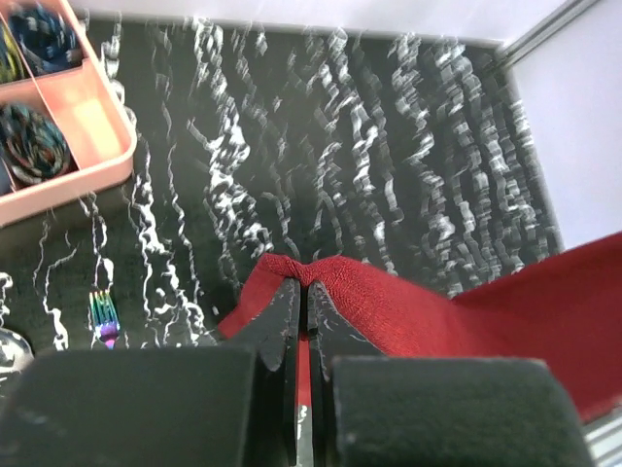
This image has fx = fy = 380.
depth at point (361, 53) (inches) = 25.0
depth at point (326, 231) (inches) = 21.5
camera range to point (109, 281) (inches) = 17.2
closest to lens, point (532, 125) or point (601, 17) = point (601, 17)
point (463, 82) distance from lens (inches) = 27.7
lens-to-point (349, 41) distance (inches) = 24.8
